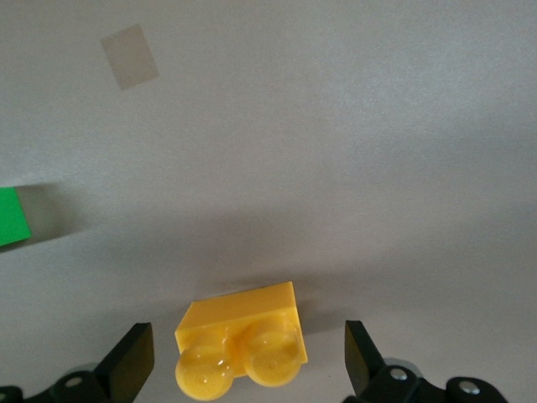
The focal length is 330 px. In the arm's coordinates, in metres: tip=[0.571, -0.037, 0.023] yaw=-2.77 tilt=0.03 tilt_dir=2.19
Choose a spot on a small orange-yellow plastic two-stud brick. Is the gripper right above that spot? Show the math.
Small orange-yellow plastic two-stud brick: pixel (243, 333)
Spot straight below the gripper: (250, 328)
Gap right in the picture ~ -0.004 m
Gap up in the picture ~ -0.002 m
Picture right, in the arm's axes = (cos(yaw), sin(yaw)) = (cos(-2.77), sin(-2.77)) = (-0.932, -0.363)
Picture up, in the arm's axes = (-sin(yaw), cos(yaw)) = (0.363, -0.932)
Move = gap right * picture right + gap up * picture up = -0.004 * (-0.932, -0.363) + (-0.002) * (0.363, -0.932) = (0.003, 0.003) m
Goal = tip + move = (0.571, -0.037) + (0.003, 0.003) = (0.574, -0.034) m
Length of the move = sqrt(0.003**2 + 0.003**2) = 0.004 m
Lined up (within 0.02 m)? 0.004 < 0.02, so yes
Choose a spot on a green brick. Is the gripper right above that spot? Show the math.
Green brick: pixel (13, 224)
Spot straight below the gripper: (250, 328)
Gap right in the picture ~ -0.132 m
Gap up in the picture ~ 0.052 m
Picture right, in the arm's axes = (cos(yaw), sin(yaw)) = (cos(-2.77), sin(-2.77)) = (-0.932, -0.363)
Picture up, in the arm's axes = (-sin(yaw), cos(yaw)) = (0.363, -0.932)
Move = gap right * picture right + gap up * picture up = -0.132 * (-0.932, -0.363) + 0.052 * (0.363, -0.932) = (0.142, -0.001) m
Goal = tip + move = (0.571, -0.037) + (0.142, -0.001) = (0.713, -0.038) m
Length of the move = sqrt(0.142**2 + (-0.001)**2) = 0.142 m
Lined up (within 0.02 m)? 0.142 >= 0.02, so no
